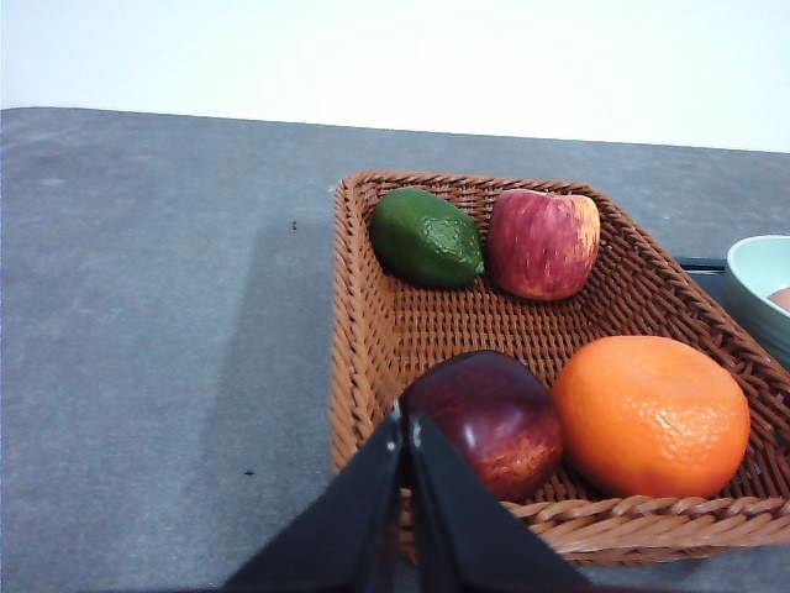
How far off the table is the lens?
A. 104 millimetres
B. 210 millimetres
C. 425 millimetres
B
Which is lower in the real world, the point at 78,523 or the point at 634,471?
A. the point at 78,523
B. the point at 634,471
A
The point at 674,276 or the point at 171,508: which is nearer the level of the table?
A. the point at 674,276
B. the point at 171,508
B
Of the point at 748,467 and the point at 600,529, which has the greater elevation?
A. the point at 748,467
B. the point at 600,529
B
